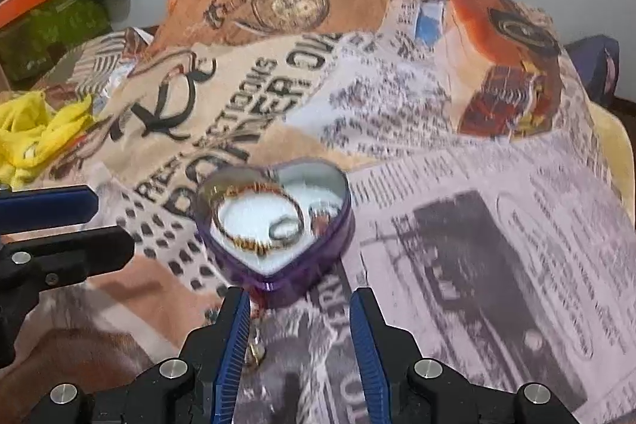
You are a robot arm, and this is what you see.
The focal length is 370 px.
Prompt: How wide is the purple heart-shaped tin from the gripper's point of view (inches)?
Response: 3.6 inches.

Prompt: What's the camera depth reading for the small earring (inches)?
Response: 7.3 inches.

Prompt: What's the camera's distance to the green bag (inches)?
Response: 43.5 inches.

